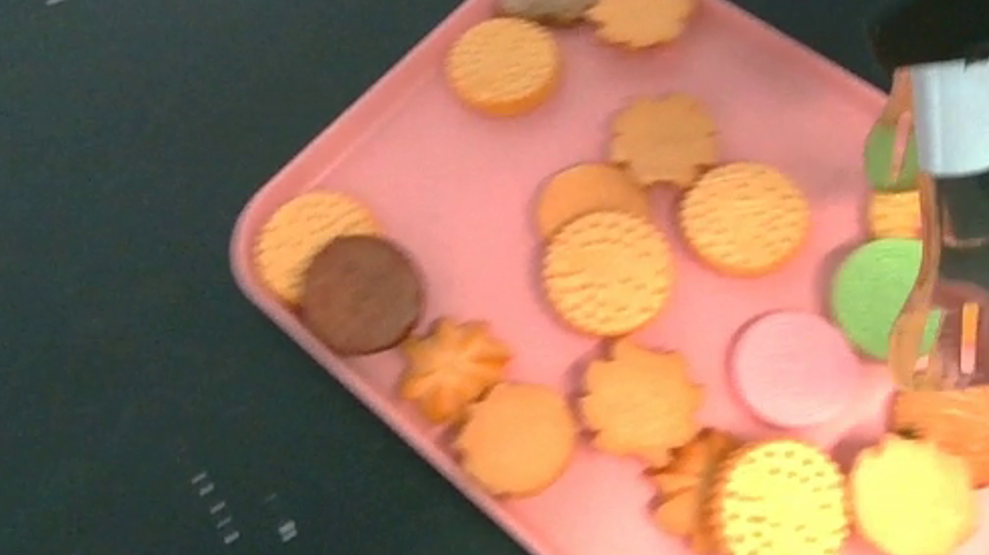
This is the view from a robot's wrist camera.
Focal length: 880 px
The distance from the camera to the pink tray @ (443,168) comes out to 14.3 in.
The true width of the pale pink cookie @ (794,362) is 1.8 in.
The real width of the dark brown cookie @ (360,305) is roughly 1.7 in.
